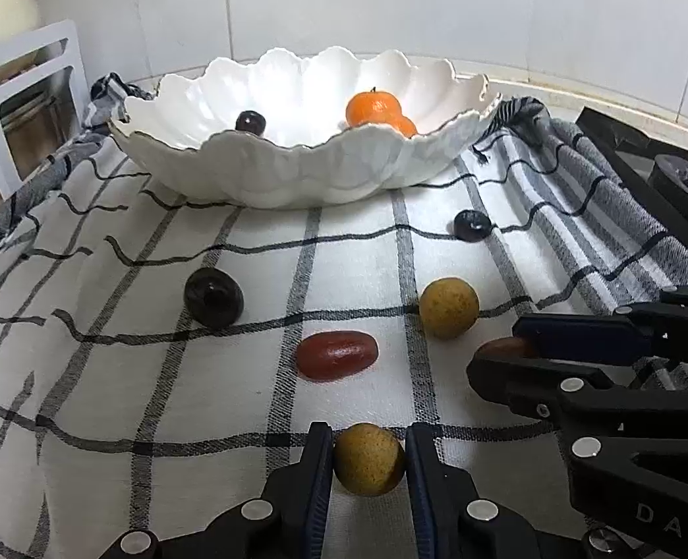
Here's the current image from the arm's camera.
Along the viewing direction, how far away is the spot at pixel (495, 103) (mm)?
232 millimeters
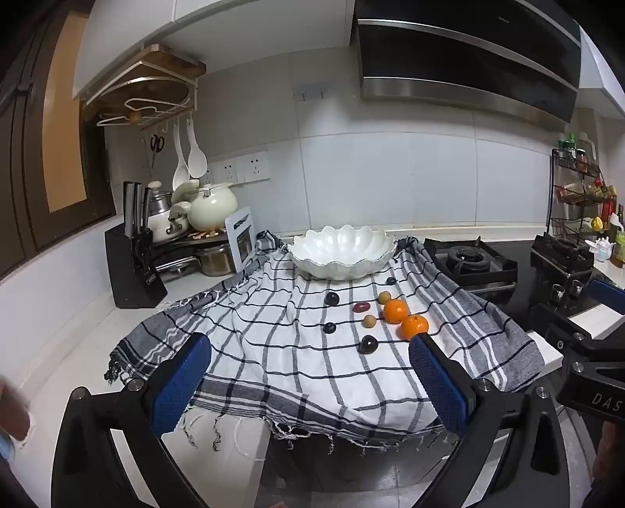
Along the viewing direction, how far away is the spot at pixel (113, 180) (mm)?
579 millimeters
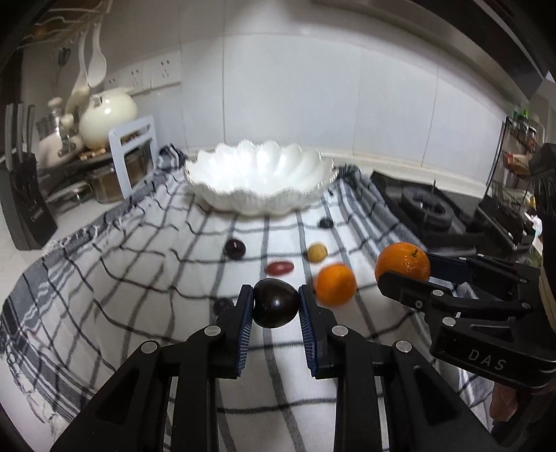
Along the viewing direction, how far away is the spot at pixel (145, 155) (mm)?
437 millimeters
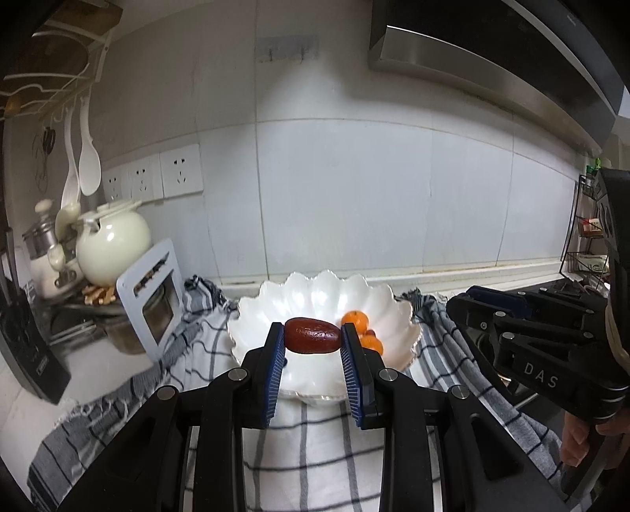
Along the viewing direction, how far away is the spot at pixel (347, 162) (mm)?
401 millimeters
